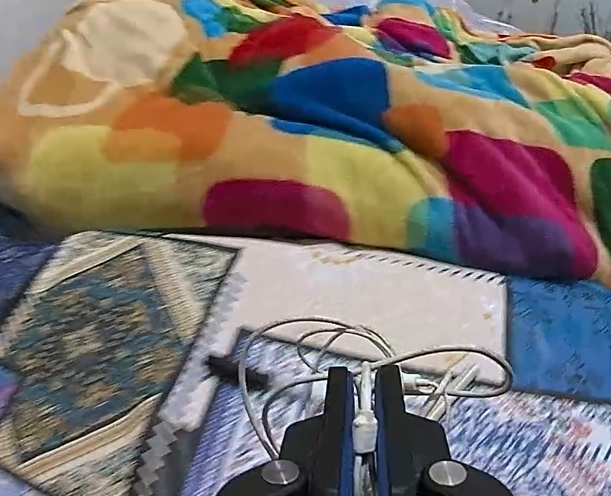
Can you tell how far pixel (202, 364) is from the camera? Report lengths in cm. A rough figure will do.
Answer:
32 centimetres.
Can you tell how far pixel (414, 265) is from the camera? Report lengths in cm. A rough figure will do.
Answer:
38 centimetres.
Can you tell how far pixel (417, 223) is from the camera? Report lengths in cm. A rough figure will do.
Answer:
43 centimetres.
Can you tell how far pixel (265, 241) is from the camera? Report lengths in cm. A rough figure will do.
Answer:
40 centimetres.
